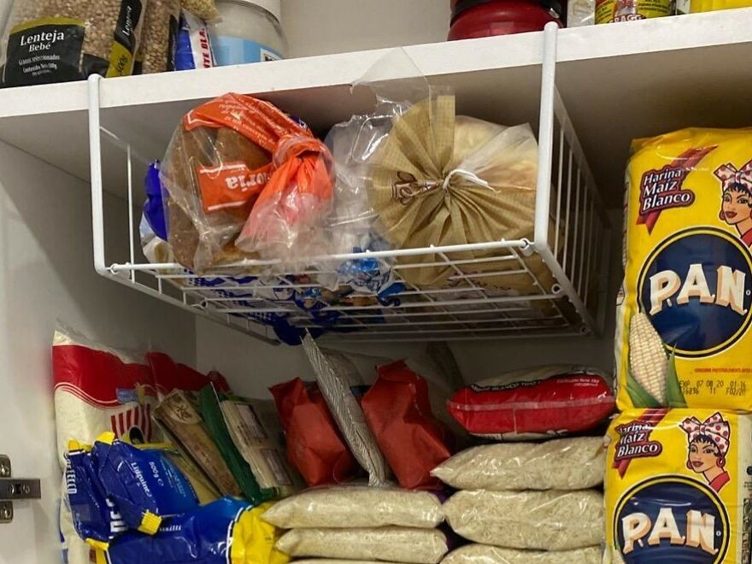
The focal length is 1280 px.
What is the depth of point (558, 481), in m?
0.939
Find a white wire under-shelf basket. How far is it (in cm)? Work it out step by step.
Pixel: (409, 312)
Edge pixels: (102, 273), (606, 252)
Size in the image = √((606 − 102)² + (273 − 252)²) = 504 px
Real size ≈ 38.3 cm
Distance from the camera = focal length × real size / size in the image = 1280 × 38.3 / 504 = 97.3 cm
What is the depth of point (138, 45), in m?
1.010
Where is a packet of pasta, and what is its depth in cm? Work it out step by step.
Pixel: (142, 482)
Edge pixels: (94, 443), (180, 513)
Size in the image = √((180 − 94)² + (513 − 443)²) = 111 px
Real size ≈ 8.5 cm
Distance from the camera = focal length × real size / size in the image = 1280 × 8.5 / 111 = 98.0 cm
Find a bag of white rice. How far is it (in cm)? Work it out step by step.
Pixel: (356, 509)
Edge pixels: (264, 514), (440, 508)
Size in the image = √((440 − 264)² + (514 − 508)²) = 176 px
Real size ≈ 13.5 cm
Distance from the camera = focal length × real size / size in the image = 1280 × 13.5 / 176 = 98.2 cm
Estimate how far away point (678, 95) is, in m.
0.915
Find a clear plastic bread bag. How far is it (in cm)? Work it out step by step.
Pixel: (430, 177)
Edge pixels: (351, 119), (529, 278)
Size in the image = √((529 − 351)² + (278 − 119)²) = 239 px
Real size ≈ 15.9 cm
Distance from the camera = focal length × real size / size in the image = 1280 × 15.9 / 239 = 85.2 cm
